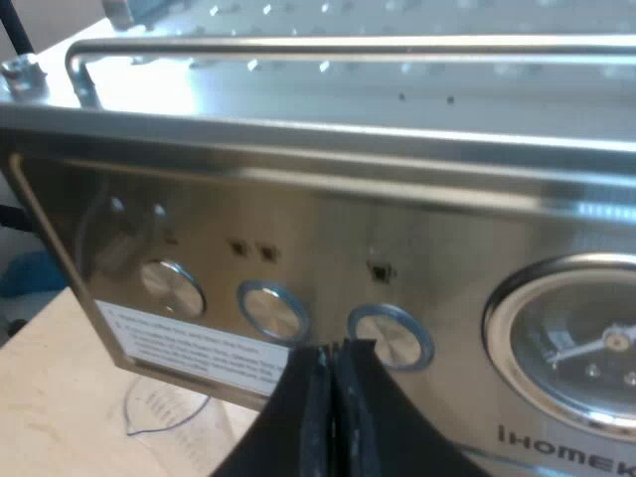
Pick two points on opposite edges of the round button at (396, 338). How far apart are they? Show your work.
Actual size: about 2.0 cm
Edge pixels: (358, 308), (427, 364)
Size in pixels = sqrt((427 - 358)^2 + (364 - 308)^2) = 89 px
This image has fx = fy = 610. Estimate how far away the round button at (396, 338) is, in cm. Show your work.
Distance = focal length * actual size / size in pixels = 610 * 2.0 / 89 = 13.7 cm
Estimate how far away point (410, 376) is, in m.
0.137
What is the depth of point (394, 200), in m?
0.108
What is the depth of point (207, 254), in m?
0.142
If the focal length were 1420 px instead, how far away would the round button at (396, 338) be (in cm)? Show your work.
Distance = focal length * actual size / size in pixels = 1420 * 2.0 / 89 = 31.9 cm
